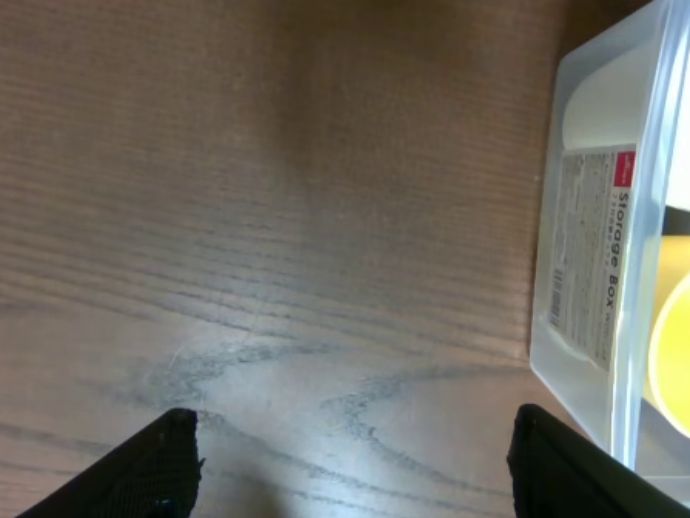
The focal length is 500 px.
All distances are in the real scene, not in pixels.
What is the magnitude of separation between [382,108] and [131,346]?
169mm

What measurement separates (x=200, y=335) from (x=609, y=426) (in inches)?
7.17

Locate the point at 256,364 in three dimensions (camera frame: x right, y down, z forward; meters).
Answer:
(-0.045, 0.054, 0.255)

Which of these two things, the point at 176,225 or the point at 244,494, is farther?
the point at 244,494

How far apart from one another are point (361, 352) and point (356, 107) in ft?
0.400

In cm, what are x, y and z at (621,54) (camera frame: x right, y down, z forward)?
(10.8, -8.0, 19.3)

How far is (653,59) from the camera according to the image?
0.161 m

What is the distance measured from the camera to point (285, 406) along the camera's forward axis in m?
0.261

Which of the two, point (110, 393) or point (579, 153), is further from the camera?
point (110, 393)

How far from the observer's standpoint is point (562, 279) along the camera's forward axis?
0.227m

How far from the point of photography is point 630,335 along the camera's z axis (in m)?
0.167

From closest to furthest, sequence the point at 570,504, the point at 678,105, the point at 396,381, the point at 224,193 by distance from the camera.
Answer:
1. the point at 570,504
2. the point at 678,105
3. the point at 224,193
4. the point at 396,381

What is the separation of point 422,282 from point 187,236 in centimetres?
11.9

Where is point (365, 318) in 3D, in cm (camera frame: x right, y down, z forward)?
(1.1, 3.0, 25.6)

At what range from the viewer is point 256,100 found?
0.232m

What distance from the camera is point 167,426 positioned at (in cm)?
8.9

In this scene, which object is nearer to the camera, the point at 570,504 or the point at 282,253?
the point at 570,504

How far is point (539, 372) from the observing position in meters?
0.252

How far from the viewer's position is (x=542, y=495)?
7.7 centimetres

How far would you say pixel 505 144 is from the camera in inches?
9.65

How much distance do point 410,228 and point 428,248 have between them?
0.014m

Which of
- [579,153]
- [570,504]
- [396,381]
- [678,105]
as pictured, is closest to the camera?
[570,504]

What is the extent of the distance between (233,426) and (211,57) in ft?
0.597
